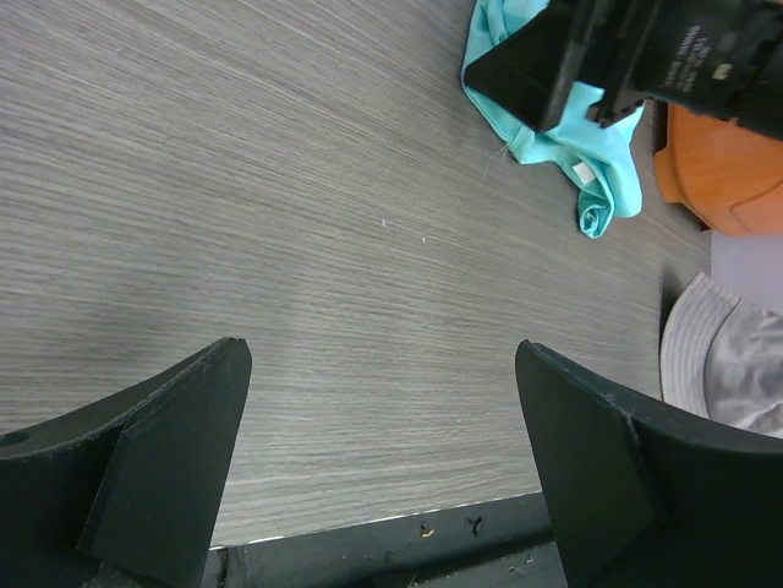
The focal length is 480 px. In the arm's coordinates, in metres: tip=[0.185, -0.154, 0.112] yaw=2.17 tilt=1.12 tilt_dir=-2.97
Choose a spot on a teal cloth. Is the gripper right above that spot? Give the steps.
Teal cloth: pixel (578, 140)
Spot straight below the gripper: (240, 348)
Error right in the image ~ 0.255 m
Error up in the image ~ 0.159 m
Image right, in the arm's axes = (cos(yaw), sin(yaw)) = (cos(2.17), sin(2.17)) = (-0.564, 0.826)
Image up, in the arm's axes = (-sin(yaw), cos(yaw)) = (-0.826, -0.564)
Move = error right * image right + error up * image up = 0.255 * (-0.564, 0.826) + 0.159 * (-0.826, -0.564) = (-0.275, 0.121) m
Target = tip + move = (0.185, -0.154) + (-0.275, 0.121) = (-0.090, -0.033) m
Distance to move = sqrt((-0.275)**2 + 0.121**2) = 0.300 m
Lined up (within 0.02 m)? 0.300 >= 0.02, so no
